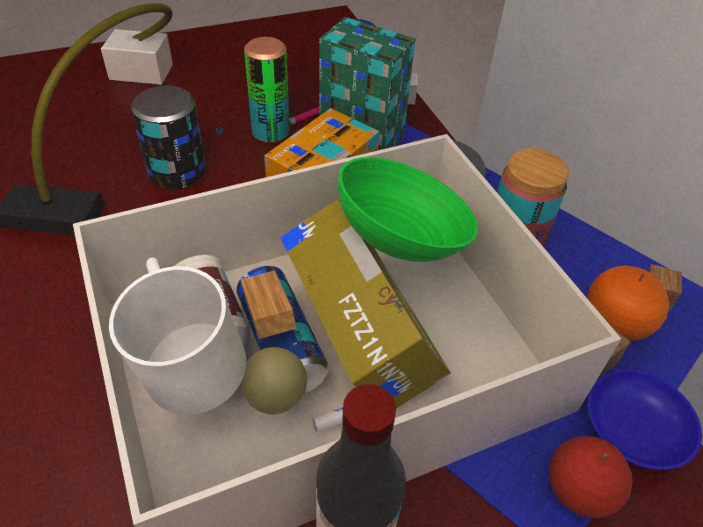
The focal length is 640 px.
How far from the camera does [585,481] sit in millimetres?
517

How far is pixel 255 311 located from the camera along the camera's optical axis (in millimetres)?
568

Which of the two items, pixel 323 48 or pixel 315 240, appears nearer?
pixel 315 240

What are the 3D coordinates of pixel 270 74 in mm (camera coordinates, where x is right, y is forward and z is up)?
(-102, 807, 238)

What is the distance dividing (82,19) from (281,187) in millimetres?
2091

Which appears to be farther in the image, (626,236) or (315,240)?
(626,236)

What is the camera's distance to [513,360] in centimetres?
65.6

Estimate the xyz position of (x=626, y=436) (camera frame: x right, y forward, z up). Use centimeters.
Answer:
(25.9, 60.3, -16.2)

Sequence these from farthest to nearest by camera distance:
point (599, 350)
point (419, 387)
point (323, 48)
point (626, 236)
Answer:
point (626, 236), point (323, 48), point (419, 387), point (599, 350)

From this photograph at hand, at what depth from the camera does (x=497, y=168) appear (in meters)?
1.502

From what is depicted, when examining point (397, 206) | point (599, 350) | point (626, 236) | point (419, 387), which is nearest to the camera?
point (599, 350)

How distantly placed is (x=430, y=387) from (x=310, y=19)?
0.759 m

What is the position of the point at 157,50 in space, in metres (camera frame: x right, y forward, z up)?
(-0.285, 0.942, 0.313)

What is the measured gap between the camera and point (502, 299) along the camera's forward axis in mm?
691

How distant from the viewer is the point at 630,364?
0.662m

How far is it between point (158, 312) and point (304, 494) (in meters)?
0.188

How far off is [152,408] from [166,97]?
0.372 m

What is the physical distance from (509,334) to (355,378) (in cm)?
21.5

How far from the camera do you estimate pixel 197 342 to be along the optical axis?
1.805 ft

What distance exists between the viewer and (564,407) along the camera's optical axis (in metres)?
0.601

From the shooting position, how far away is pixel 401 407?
61.5 cm

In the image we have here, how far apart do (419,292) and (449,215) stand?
100mm

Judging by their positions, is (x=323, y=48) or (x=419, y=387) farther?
(x=323, y=48)
